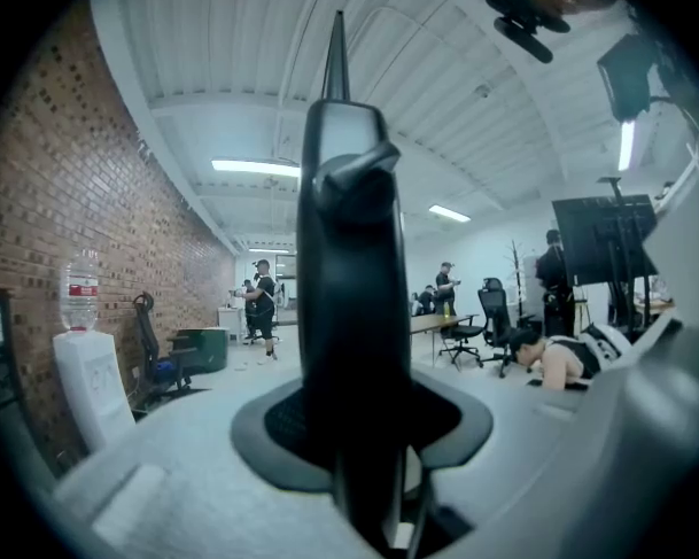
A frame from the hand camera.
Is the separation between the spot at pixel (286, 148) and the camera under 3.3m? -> yes
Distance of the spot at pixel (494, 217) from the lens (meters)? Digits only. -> 2.74
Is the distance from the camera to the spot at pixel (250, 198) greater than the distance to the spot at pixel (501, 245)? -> no
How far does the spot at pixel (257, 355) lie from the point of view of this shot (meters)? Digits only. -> 2.41
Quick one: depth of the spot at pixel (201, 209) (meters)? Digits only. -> 2.08
